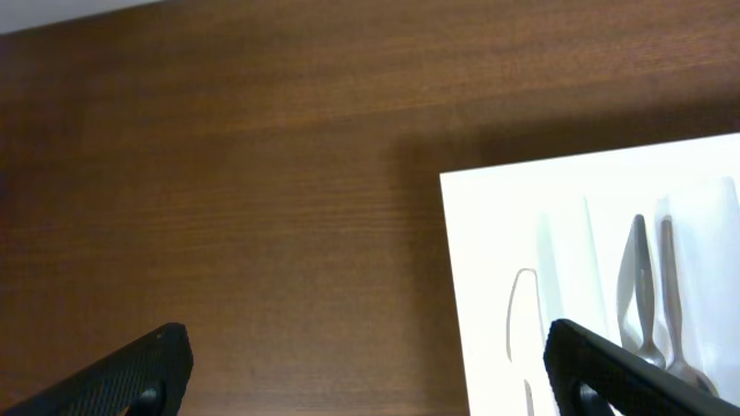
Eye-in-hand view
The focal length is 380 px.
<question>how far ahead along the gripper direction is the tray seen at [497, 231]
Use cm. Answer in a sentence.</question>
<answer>In the gripper's forward direction, the gap from the tips to the tray seen at [497, 231] measures 18.6 cm.</answer>
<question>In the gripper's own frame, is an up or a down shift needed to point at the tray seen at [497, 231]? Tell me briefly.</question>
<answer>Go down.</answer>
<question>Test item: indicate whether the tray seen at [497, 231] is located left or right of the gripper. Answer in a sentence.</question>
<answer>With respect to the fingers, the tray seen at [497, 231] is located on the right.</answer>
